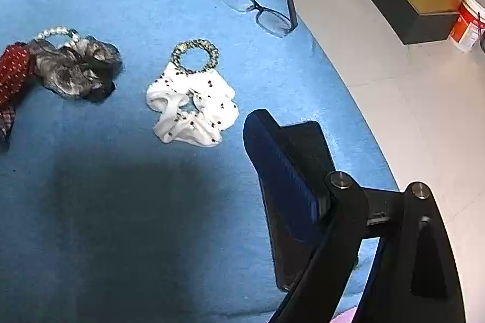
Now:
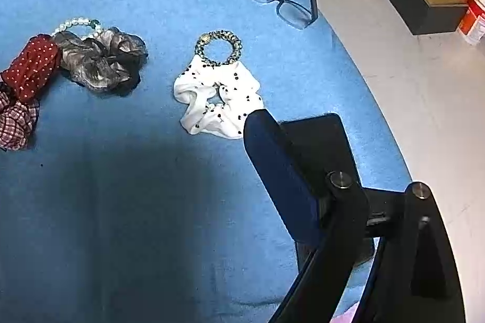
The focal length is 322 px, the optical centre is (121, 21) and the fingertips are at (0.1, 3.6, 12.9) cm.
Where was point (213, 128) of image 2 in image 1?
[186, 136]
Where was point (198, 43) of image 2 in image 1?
[174, 52]
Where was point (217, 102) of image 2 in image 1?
[191, 109]
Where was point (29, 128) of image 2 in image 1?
[3, 133]
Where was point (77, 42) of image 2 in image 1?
[51, 50]
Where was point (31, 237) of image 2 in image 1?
[0, 239]
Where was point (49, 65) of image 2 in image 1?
[22, 71]
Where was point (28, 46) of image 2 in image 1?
[4, 54]
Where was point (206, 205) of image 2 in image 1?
[179, 211]
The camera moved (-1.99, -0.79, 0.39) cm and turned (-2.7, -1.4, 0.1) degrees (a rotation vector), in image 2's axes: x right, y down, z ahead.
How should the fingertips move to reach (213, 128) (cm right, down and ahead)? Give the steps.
In image 1: (186, 136)
Lens distortion: too large to triangulate
Estimated depth ~ 28.0 cm
Right of the camera ~ 8.6 cm
Down from the camera ~ 10.0 cm
From the fingertips = (right, down, depth) - fingertips = (8.6, 10.0, 28.0) - (0.1, 3.6, 12.9) = (8.5, 6.4, 15.1) cm
Would the fingertips close on that exact spot? no
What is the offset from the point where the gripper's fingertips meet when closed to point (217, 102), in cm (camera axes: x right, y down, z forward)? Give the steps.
In image 1: (191, 109)
Lens distortion: too large to triangulate
Estimated depth ~ 29.8 cm
Right of the camera ~ 9.5 cm
Down from the camera ~ 7.9 cm
From the fingertips = (right, down, depth) - fingertips = (9.5, 7.9, 29.8) - (0.1, 3.6, 12.9) = (9.4, 4.3, 16.9) cm
Would the fingertips close on that exact spot? no
